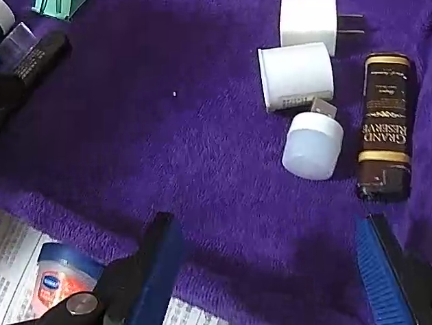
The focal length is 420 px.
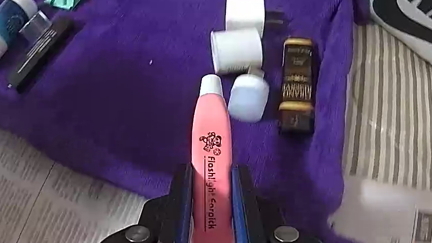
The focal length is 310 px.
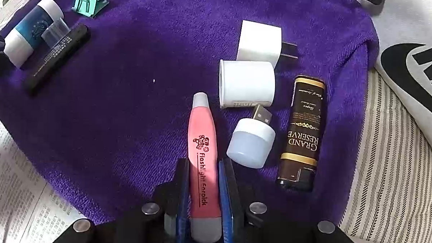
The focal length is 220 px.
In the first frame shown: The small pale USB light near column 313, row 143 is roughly 2.3 centimeters across.
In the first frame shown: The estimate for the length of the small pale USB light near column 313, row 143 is 3.6 centimeters.
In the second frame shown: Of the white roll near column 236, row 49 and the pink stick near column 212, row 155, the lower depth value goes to the pink stick.
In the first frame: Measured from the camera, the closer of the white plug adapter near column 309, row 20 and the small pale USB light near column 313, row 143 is the small pale USB light.
